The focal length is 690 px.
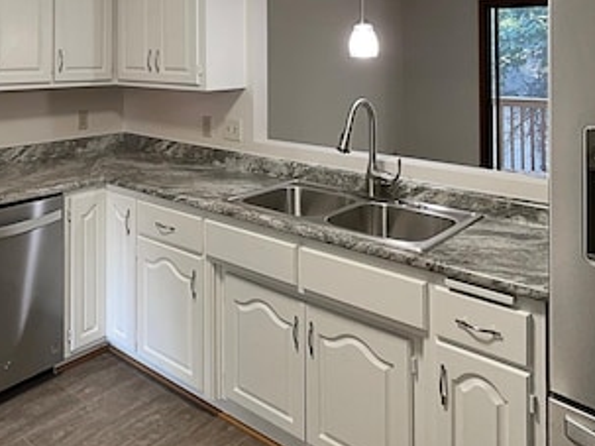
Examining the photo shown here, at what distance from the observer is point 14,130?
11.3 feet

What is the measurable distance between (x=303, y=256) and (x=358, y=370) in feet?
1.37

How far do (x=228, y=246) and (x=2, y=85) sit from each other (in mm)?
1363

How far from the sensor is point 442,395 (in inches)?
84.0

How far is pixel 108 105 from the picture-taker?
3949mm

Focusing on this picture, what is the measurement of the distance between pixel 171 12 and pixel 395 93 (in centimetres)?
371

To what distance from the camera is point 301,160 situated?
3263 mm

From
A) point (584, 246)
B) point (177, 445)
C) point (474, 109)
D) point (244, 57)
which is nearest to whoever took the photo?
point (584, 246)

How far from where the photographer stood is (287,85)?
4834mm

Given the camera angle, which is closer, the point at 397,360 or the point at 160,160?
the point at 397,360

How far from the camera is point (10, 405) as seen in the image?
2.88 metres

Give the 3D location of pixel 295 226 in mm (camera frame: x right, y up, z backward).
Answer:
(-16, -12, -2411)

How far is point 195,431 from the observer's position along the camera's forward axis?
2831mm

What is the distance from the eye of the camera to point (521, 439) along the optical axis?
1.97 metres

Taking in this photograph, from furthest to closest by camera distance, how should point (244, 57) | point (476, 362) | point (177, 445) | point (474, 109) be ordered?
point (474, 109) → point (244, 57) → point (177, 445) → point (476, 362)

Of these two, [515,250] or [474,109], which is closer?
[515,250]

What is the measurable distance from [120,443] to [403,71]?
4.87m

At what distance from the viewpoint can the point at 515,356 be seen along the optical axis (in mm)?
1945

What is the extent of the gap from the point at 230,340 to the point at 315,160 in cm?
95

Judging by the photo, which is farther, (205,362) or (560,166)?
(205,362)

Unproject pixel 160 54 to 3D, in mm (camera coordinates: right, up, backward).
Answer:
(-685, 840, -3320)

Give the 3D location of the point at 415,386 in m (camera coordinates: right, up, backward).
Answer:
(0.35, -0.50, -2.22)

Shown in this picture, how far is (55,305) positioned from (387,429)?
1.58 meters
